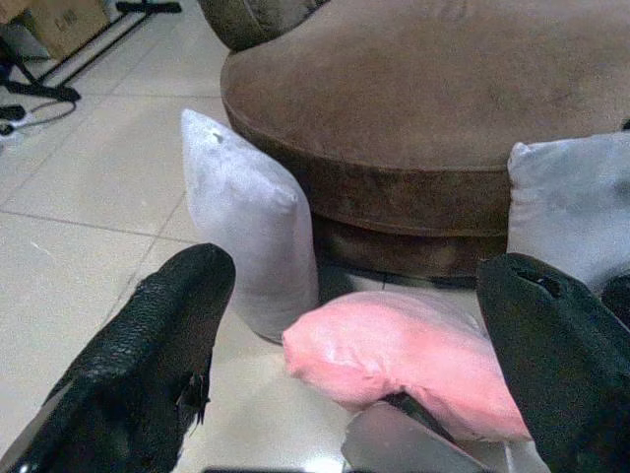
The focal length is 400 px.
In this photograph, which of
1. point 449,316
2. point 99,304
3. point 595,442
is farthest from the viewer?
point 99,304

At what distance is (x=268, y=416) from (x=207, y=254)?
0.657 m

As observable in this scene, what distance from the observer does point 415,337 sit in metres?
0.437

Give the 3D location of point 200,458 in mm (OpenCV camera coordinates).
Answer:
(-192, 364, 652)

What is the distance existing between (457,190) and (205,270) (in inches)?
19.18

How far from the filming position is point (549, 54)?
1.630ft

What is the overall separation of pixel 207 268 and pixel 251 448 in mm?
661

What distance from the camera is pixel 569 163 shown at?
424 millimetres

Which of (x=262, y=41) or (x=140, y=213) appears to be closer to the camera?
(x=262, y=41)

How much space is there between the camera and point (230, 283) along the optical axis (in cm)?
10.1

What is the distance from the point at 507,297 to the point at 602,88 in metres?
0.511

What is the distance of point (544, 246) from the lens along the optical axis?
46.2 centimetres

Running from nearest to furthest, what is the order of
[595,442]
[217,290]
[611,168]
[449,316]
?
[595,442] → [217,290] → [611,168] → [449,316]

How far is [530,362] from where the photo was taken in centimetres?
7.7

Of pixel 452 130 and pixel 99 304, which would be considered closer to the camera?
pixel 452 130

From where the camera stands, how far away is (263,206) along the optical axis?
487 mm

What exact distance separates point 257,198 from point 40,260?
0.813m

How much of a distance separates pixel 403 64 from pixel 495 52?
0.385ft

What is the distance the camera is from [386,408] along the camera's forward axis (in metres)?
0.390

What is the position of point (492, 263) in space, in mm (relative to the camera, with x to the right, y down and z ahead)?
(42, 7, 96)

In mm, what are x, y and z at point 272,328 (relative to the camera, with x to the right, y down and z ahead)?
(-81, 166, 719)

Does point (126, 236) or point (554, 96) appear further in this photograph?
point (126, 236)

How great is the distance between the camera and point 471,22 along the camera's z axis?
55.8 cm
